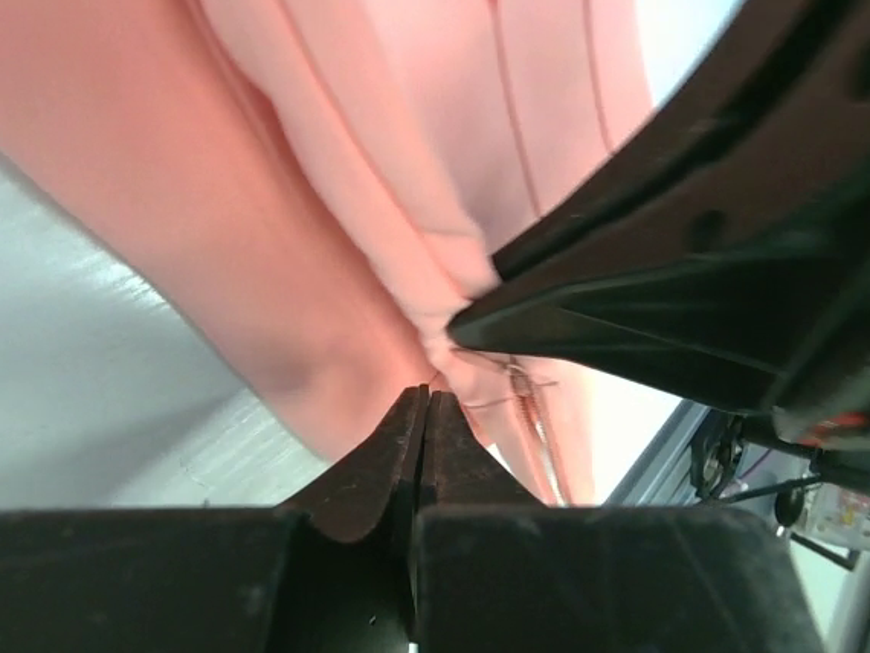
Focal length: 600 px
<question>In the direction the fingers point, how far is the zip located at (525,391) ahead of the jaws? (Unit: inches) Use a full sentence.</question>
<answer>Measured along the approach axis, the fingertips are short of the zip located at (525,391) by 0.6 inches.</answer>
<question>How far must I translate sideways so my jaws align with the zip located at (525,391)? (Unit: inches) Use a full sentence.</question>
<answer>The lateral offset of the zip located at (525,391) from the gripper fingertips is 1.1 inches to the right.</answer>
